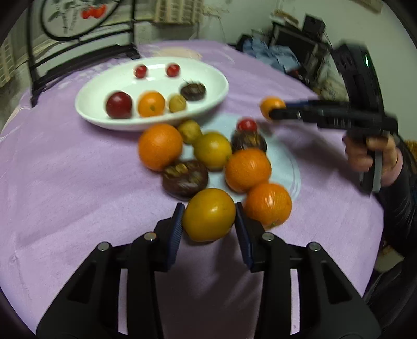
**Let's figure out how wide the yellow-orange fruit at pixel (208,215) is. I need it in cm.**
About 4 centimeters

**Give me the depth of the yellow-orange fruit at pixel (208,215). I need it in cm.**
About 10 centimeters

